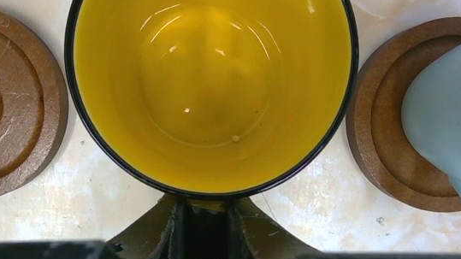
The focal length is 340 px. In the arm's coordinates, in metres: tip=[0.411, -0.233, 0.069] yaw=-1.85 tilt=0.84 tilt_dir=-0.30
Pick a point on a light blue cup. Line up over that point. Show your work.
Light blue cup: at (446, 120)
Spot straight below the gripper: (208, 185)
Error right in the picture ≈ 0.104 m
Error up in the picture ≈ 0.029 m
Picture right, in the arm's axes = (cos(yaw), sin(yaw)) = (cos(-1.85), sin(-1.85)) = (-0.276, -0.961)
Picture up, in the arm's axes = (-sin(yaw), cos(yaw)) = (0.961, -0.276)
Move = error right × picture right + error up × picture up = 0.104 × (-0.276, -0.961) + 0.029 × (0.961, -0.276) = (-0.001, -0.108) m
Target = tip + move = (0.411, -0.233) + (-0.001, -0.108) = (0.410, -0.341) m
Length of the move = √((-0.001)² + (-0.108)²) = 0.108 m
Already lined up (within 0.02 m)? 0.108 ≥ 0.02, so no
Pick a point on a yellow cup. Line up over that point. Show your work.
Yellow cup: at (210, 65)
Spot straight below the gripper: (208, 185)
Error right in the picture ≈ 0.001 m
Error up in the picture ≈ 0.054 m
Picture right, in the arm's axes = (cos(yaw), sin(yaw)) = (cos(-1.85), sin(-1.85)) = (-0.276, -0.961)
Picture up, in the arm's axes = (-sin(yaw), cos(yaw)) = (0.961, -0.276)
Move = error right × picture right + error up × picture up = 0.001 × (-0.276, -0.961) + 0.054 × (0.961, -0.276) = (0.052, -0.016) m
Target = tip + move = (0.411, -0.233) + (0.052, -0.016) = (0.463, -0.249) m
Length of the move = √(0.052² + (-0.016)²) = 0.054 m
Already lined up (within 0.02 m)? 0.054 ≥ 0.02, so no
